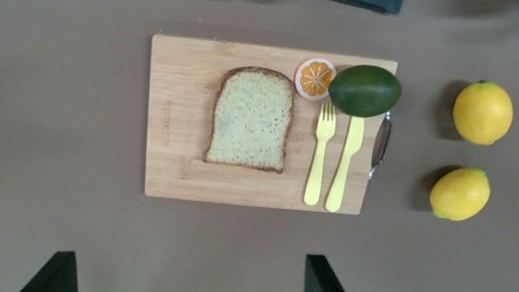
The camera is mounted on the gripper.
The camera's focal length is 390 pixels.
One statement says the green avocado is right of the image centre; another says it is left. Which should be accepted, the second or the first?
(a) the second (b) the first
b
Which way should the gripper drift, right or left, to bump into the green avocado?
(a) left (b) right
b
